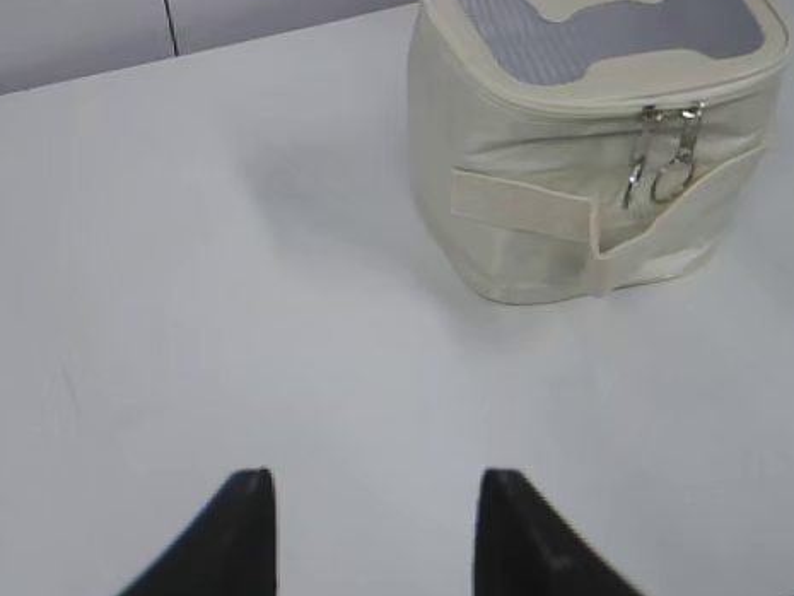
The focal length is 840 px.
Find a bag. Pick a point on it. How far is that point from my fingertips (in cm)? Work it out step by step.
Where the fingertips would meet: pixel (374, 548), depth ≈ 12.0 cm
Bag: pixel (596, 81), depth ≈ 40.2 cm
Ahead = object depth - fingertip depth = 40.2 - 12.0 = 28.2 cm
Right of the fingertips ≈ 11.2 cm
Down from the fingertips ≈ -14.0 cm
Total distance = √(ahead² + right² + down²) = √(28.2² + 11.2² + (-14.0)²) = 33.4 cm
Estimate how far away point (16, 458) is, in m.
0.424
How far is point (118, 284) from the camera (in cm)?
51.0
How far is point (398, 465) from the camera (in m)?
0.416
